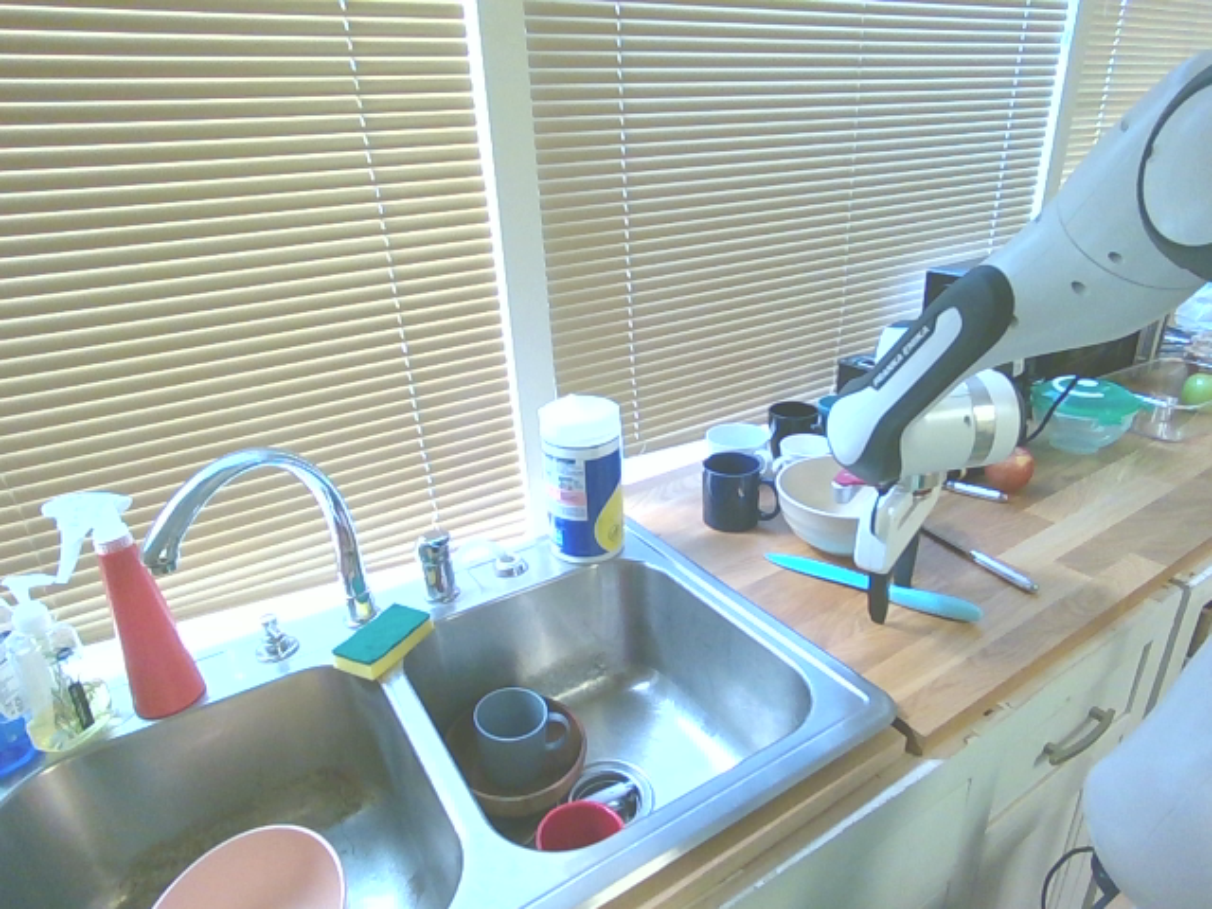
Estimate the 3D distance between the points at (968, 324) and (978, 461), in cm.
20.0
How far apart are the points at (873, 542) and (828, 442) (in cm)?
14.0
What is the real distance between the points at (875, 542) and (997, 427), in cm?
17.3
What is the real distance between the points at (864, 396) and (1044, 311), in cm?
17.6
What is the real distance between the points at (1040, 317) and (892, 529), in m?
0.32
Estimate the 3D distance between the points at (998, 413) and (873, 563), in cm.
20.3
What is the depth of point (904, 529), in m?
0.82
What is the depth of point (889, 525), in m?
0.78
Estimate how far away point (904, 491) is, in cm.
81.0
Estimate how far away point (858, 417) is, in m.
0.68
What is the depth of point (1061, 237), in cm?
49.6
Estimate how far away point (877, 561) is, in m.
0.79
